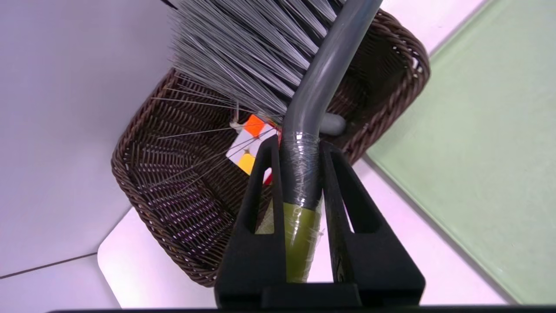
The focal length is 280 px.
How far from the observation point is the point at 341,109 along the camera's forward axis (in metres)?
0.324

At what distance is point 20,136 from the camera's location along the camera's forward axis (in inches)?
9.86

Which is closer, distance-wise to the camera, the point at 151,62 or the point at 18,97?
the point at 18,97

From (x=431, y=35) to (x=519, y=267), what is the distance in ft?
0.814

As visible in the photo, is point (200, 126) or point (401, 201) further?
point (200, 126)

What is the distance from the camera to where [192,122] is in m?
0.347

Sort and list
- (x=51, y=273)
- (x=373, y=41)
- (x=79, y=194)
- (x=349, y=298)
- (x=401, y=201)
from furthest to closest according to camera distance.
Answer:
(x=51, y=273), (x=79, y=194), (x=401, y=201), (x=373, y=41), (x=349, y=298)

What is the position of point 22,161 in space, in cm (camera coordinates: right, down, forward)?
(-24.8, 0.4, 26.9)

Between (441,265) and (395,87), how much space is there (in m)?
0.192

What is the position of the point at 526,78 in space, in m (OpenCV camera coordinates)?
(0.243, -0.078, 0.270)

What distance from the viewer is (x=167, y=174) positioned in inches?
13.88

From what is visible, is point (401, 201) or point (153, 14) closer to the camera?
point (153, 14)

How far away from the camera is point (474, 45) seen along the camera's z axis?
0.289 m

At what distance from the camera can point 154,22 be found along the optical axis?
257 mm

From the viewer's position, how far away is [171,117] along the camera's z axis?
326 mm

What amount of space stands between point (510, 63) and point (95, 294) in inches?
24.22

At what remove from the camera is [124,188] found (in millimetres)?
306

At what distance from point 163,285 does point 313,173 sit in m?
0.391

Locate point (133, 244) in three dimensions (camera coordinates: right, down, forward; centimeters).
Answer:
(-22.8, 13.7, 44.0)

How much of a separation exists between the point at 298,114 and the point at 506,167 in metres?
0.262

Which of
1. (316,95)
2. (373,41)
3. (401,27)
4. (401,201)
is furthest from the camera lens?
(401,201)

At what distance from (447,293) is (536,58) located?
24.7 centimetres

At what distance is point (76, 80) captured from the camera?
0.812 feet
